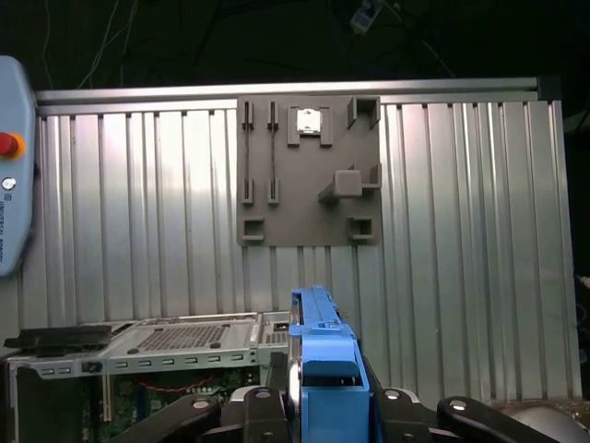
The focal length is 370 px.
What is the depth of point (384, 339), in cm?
53.2
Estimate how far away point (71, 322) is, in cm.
51.3
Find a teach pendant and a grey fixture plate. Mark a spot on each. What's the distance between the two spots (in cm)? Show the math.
Teach pendant: at (15, 166), depth ≈ 48.1 cm
Grey fixture plate: at (309, 170), depth ≈ 52.8 cm
Difference in the image plane ≈ 39.4 cm
Depth difference = 52.8 − 48.1 = 4.7 cm
Straight-line distance = √(difference in the image plane² + depth difference²) = √(39.4² + 4.7²) = 39.7 cm
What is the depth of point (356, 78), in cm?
140.2
